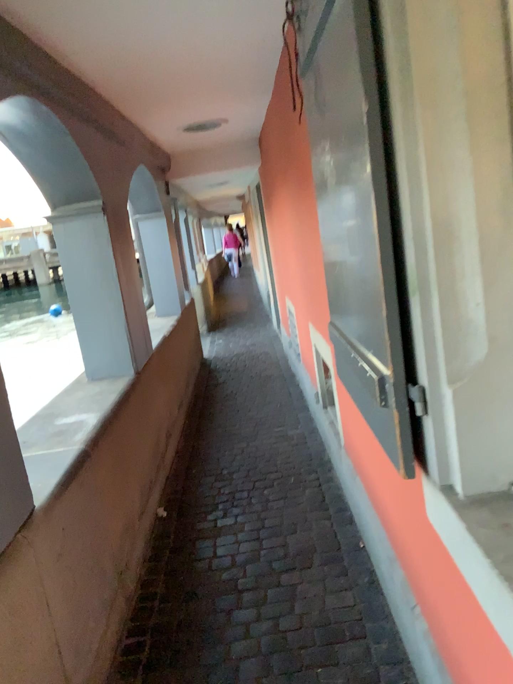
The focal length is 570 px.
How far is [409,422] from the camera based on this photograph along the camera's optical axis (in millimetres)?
1236

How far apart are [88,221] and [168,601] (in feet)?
6.20

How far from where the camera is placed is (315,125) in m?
1.68

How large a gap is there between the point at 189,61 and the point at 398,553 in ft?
7.25

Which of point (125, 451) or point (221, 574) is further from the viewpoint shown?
point (125, 451)

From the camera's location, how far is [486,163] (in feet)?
3.28

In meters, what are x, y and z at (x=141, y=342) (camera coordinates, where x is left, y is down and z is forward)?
(0.69, 0.05, 3.44)

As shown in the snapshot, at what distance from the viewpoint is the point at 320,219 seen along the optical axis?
5.13 ft

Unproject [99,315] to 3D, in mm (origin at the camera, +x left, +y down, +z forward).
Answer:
(856, -105, 3111)

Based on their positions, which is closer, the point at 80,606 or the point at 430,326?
the point at 430,326

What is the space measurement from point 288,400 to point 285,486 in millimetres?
1307

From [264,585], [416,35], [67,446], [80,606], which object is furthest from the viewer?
[264,585]

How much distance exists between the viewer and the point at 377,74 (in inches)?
41.7

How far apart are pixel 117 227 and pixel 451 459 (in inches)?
96.2

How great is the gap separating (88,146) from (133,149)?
46.4 inches

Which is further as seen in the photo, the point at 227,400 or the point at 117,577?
the point at 227,400

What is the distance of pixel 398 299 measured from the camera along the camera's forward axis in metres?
1.17

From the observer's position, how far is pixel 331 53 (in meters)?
1.27

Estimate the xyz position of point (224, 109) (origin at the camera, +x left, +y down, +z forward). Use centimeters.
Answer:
(19, -140, 353)

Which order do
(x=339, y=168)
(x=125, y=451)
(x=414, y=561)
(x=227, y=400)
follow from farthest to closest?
1. (x=227, y=400)
2. (x=125, y=451)
3. (x=414, y=561)
4. (x=339, y=168)

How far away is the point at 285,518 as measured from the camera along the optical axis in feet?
9.09

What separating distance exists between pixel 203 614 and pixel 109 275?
5.85 ft

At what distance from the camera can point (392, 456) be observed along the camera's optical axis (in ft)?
4.41
